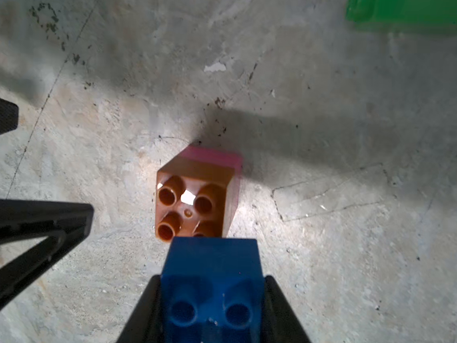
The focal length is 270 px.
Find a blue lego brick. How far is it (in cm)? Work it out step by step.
Position in the image: (211, 282)
Edge pixels: (162, 302), (261, 306)
Span in the image = √((261 − 162)² + (306 − 302)²) = 99 px
Real span ≈ 3.0 cm
Depth = focal length × real span ÷ span in the image = 270 × 3.0 ÷ 99 = 8.2 cm
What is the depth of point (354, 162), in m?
0.13
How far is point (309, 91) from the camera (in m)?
0.13
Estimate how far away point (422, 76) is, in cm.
11.6
